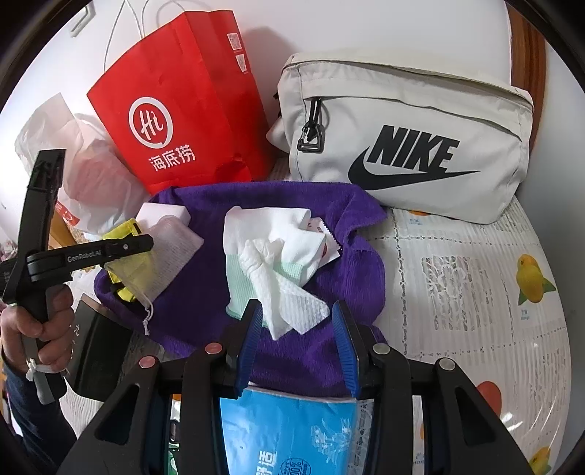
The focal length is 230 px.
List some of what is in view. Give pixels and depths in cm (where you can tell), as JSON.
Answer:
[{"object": "blue tissue pack", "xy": [289, 430], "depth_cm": 9.4}, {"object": "crumpled paper towel", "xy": [289, 303], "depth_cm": 17.5}, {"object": "white plastic bag", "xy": [73, 164]}, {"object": "red paper bag", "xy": [183, 120], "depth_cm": 21.9}, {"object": "patterned tablecloth", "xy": [457, 277], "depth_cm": 18.2}, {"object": "purple towel", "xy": [280, 192], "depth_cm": 26.2}]

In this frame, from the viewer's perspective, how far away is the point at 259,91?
11.62 inches

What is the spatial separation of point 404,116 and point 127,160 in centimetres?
40.9

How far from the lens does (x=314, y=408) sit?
0.102 metres

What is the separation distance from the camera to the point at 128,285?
8.32 inches

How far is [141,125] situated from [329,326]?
0.340 meters

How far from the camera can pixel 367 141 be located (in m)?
0.198

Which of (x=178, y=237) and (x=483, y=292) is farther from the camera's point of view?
(x=178, y=237)

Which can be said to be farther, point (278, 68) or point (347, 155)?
point (278, 68)

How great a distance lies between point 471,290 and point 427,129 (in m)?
0.163

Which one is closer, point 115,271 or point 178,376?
point 178,376

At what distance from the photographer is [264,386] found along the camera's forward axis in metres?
0.134

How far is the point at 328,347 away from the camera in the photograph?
142 mm

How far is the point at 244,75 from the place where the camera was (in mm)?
234

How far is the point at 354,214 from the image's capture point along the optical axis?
20.7cm

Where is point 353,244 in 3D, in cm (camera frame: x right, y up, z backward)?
(4.7, 0.4, -18.4)

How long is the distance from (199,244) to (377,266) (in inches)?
8.22

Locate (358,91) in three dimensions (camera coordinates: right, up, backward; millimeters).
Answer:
(61, 157, -179)
